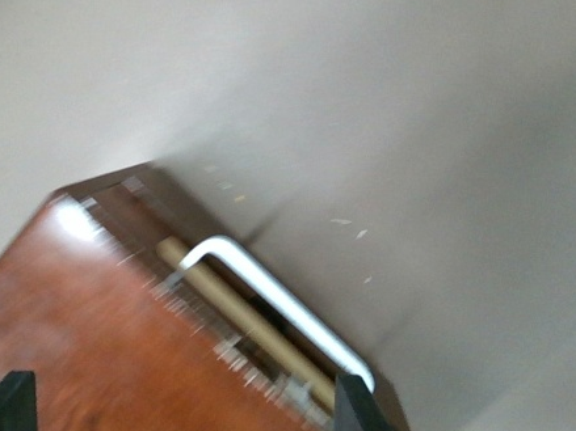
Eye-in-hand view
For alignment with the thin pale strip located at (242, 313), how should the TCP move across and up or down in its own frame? Right: 2.6 cm, down: 4.0 cm
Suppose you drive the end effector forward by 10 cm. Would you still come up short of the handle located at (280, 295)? Yes
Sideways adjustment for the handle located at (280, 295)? Right: 5.3 cm
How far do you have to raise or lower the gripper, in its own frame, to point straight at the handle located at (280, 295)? Down: 2.6 cm
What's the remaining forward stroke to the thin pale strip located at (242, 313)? Around 19.6 cm
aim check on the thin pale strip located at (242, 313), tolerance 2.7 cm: No
